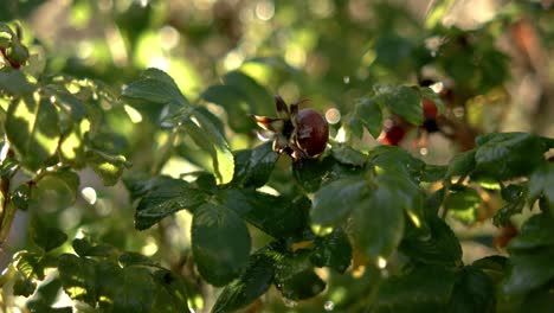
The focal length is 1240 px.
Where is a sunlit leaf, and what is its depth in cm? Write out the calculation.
Position in the image: (33, 131)
Opposite edges: (27, 96), (38, 168)
Span in pixels = sqrt((38 - 27)**2 + (168 - 96)**2) = 73 px
True span ~ 2.9 cm
Distance = focal length * true span / span in pixels = 1240 * 2.9 / 73 = 49.3 cm
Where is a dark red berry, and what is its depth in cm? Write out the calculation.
Position in the image: (310, 132)
Opposite edges: (307, 109), (315, 155)
Span in pixels = sqrt((315 - 307)**2 + (155 - 109)**2) = 47 px
True span ~ 2.1 cm
Distance = focal length * true span / span in pixels = 1240 * 2.1 / 47 = 55.4 cm
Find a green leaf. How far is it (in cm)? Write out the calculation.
Position in the image: (268, 211)
Opposite edges: (218, 196), (307, 223)
Span in pixels = sqrt((307 - 218)**2 + (223 - 196)**2) = 93 px
True span ~ 4.1 cm
Distance = focal length * true span / span in pixels = 1240 * 4.1 / 93 = 54.7 cm
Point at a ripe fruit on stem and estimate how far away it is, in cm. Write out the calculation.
Position in the image: (296, 129)
Opposite edges: (251, 115), (326, 145)
Span in pixels = sqrt((326 - 251)**2 + (145 - 115)**2) = 81 px
True span ~ 3.7 cm
Distance = focal length * true span / span in pixels = 1240 * 3.7 / 81 = 56.6 cm
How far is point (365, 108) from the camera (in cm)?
60.3
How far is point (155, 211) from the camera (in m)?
0.546
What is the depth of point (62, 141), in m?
0.498
